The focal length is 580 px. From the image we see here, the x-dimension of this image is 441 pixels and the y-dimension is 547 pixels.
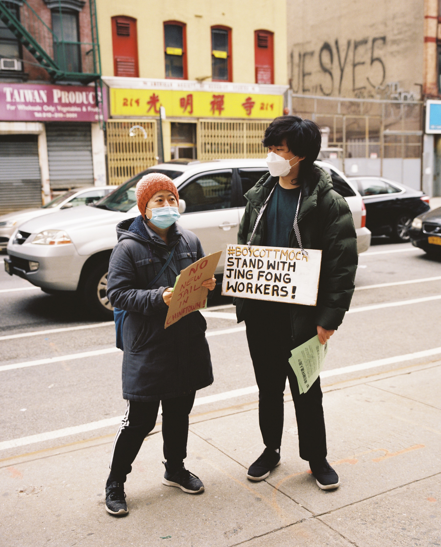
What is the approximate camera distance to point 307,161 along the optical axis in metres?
3.03

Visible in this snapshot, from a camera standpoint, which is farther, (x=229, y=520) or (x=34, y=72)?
(x=34, y=72)

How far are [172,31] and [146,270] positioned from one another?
20.9 m

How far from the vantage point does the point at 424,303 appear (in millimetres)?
7795

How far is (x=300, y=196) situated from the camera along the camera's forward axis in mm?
3017

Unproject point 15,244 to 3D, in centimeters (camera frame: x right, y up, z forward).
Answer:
(-262, 38, 747)

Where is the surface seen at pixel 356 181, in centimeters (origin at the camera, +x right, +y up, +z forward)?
(311, 211, 1320)

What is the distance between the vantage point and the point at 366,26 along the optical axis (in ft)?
95.0

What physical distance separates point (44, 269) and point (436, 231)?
23.4 feet

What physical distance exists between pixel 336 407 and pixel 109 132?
18100 mm

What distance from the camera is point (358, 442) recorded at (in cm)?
370

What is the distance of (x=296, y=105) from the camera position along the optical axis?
25042 mm

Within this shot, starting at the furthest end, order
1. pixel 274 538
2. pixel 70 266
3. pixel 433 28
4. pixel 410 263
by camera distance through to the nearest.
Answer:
pixel 433 28
pixel 410 263
pixel 70 266
pixel 274 538

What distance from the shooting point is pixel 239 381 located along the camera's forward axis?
5.06 meters

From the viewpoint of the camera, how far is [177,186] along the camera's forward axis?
7.19 meters

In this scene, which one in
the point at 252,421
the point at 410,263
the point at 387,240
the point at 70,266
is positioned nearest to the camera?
the point at 252,421

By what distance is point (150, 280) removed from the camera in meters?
2.92

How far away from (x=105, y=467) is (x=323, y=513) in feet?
4.30

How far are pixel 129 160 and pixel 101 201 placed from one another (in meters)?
13.7

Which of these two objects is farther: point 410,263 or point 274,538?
point 410,263

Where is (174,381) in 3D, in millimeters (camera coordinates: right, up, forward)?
(-232, -539, 2919)

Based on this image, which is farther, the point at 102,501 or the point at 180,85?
the point at 180,85

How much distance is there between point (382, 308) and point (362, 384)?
303cm
